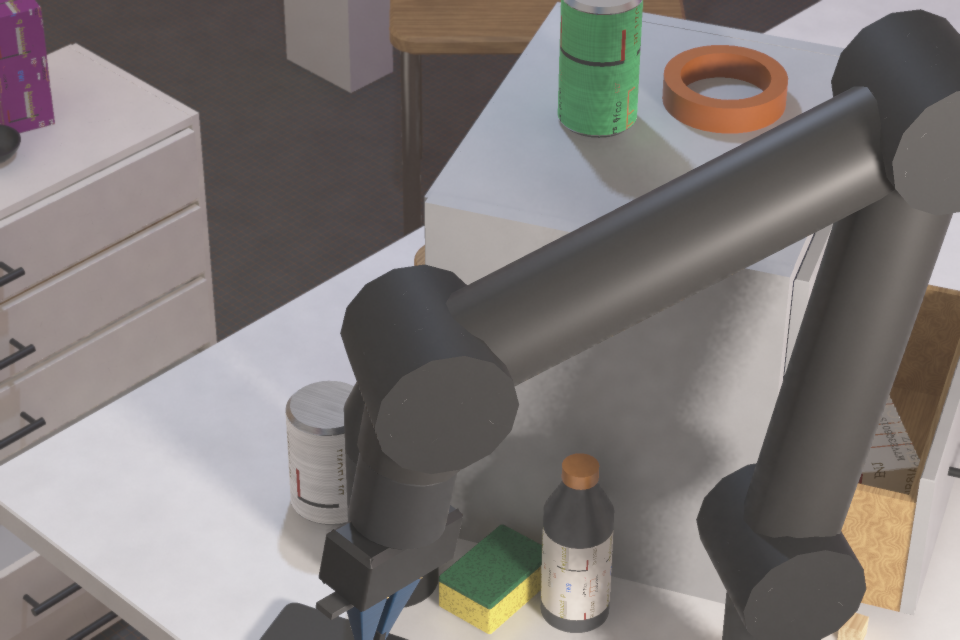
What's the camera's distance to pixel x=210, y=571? Maybe 200 cm.
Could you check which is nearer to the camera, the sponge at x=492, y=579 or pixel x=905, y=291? Pixel x=905, y=291, it seems.
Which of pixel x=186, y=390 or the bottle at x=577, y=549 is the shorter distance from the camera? The bottle at x=577, y=549 is closer to the camera.
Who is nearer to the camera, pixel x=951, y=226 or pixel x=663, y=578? I'd say pixel x=663, y=578.
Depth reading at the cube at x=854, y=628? Its depth is about 192 cm.
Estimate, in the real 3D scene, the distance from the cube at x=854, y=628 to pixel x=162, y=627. Around 58 cm.
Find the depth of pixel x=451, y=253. Pixel x=451, y=253 sits about 186 cm away.
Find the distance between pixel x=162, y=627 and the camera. Estimated at 195 cm.
